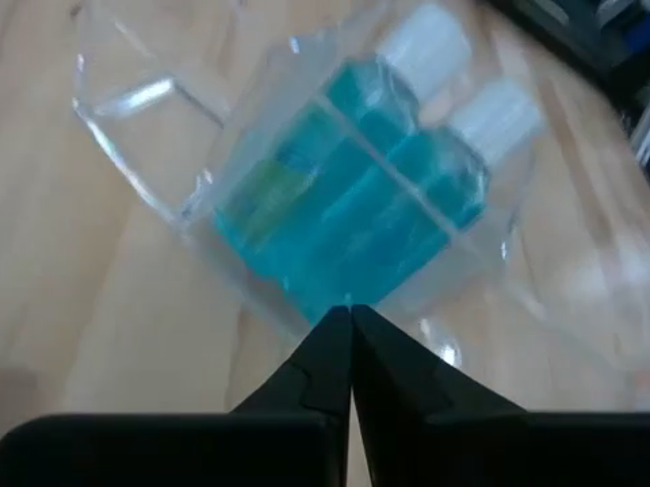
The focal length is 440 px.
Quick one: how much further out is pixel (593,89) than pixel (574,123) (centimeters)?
about 11.2cm
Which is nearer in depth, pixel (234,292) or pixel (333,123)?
pixel (333,123)
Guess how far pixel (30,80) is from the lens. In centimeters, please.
about 14.8cm
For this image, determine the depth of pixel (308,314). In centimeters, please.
about 14.5cm
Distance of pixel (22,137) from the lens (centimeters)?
about 13.7cm
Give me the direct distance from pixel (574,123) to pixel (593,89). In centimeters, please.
about 16.0cm
